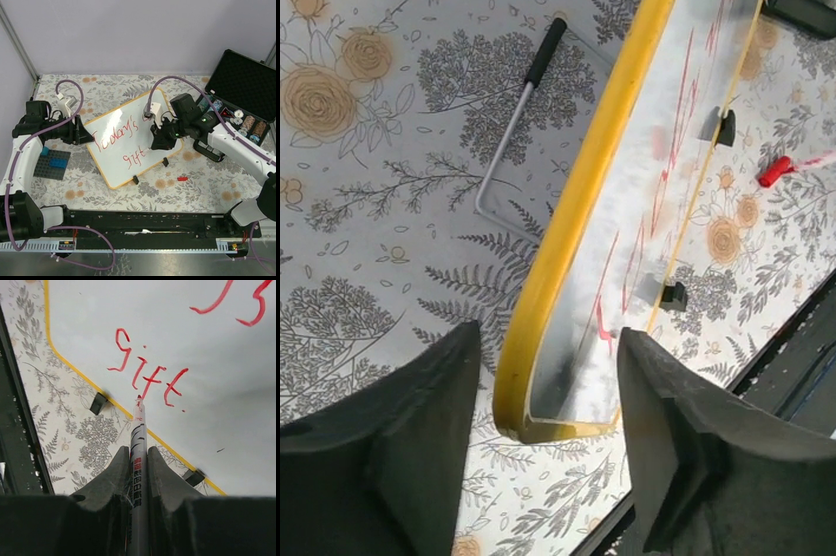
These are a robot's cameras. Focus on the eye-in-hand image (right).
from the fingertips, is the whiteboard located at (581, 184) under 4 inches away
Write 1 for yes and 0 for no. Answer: 1
